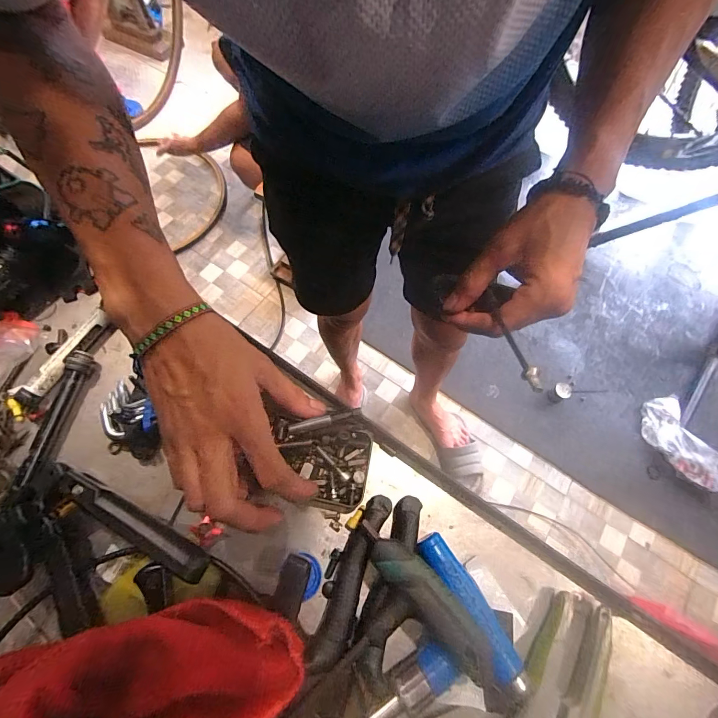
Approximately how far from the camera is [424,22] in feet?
0.674

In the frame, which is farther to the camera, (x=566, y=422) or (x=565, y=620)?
(x=566, y=422)

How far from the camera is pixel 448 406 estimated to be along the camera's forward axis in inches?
49.46

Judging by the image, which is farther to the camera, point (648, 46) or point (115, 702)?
point (648, 46)

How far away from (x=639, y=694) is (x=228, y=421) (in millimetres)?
339

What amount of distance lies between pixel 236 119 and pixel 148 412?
3.941 feet

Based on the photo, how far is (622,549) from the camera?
115.0cm

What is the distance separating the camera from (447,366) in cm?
95.8

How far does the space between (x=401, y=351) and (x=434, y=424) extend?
303 mm

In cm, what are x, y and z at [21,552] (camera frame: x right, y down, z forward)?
(-21.5, 12.3, 23.5)

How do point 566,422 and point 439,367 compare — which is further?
point 566,422

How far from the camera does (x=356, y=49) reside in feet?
0.728

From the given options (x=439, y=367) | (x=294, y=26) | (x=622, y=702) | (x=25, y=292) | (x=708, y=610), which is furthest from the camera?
(x=708, y=610)

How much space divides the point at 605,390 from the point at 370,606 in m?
1.394

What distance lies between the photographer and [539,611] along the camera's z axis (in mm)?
270

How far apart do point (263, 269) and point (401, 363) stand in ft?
2.153

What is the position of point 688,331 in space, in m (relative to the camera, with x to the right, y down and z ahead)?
(1.272, -0.105, 1.429)

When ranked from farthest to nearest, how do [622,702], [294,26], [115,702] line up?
[622,702] → [294,26] → [115,702]

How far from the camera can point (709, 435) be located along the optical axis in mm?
1239

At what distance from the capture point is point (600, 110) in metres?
0.277

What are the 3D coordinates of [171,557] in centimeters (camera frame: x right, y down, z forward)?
(-12.3, 13.0, 24.2)

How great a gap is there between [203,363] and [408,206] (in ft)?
1.053

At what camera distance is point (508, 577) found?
0.283 metres
